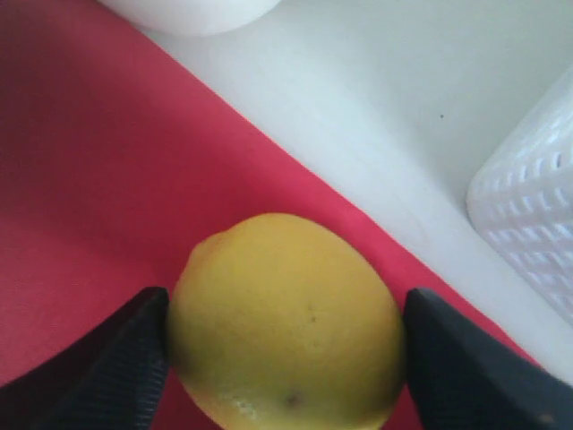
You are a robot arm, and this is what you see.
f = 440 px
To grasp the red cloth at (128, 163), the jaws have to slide left.
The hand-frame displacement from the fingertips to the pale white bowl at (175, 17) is 4 cm left, 8 cm up and 5 cm forward.
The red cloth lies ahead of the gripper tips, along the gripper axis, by 4 cm.
